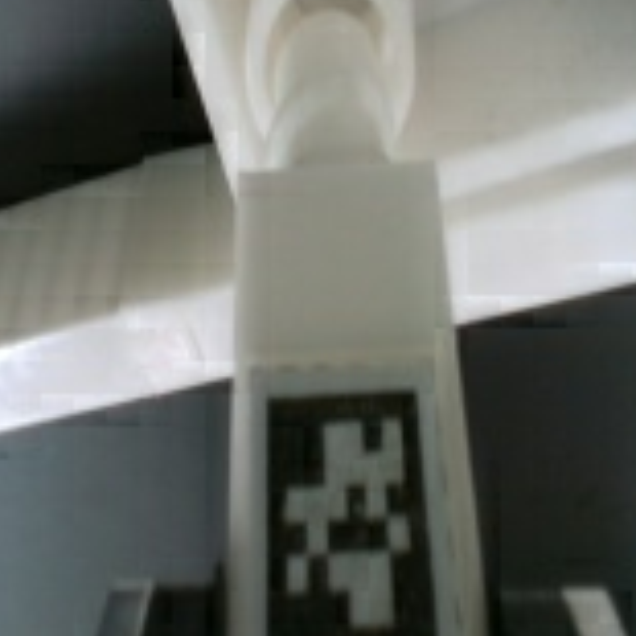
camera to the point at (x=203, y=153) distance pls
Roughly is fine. 17 cm
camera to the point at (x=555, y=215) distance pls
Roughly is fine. 14 cm
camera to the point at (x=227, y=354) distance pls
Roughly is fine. 17 cm
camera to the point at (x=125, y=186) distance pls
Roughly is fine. 18 cm
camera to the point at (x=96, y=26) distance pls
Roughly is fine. 16 cm
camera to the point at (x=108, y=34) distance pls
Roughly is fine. 16 cm
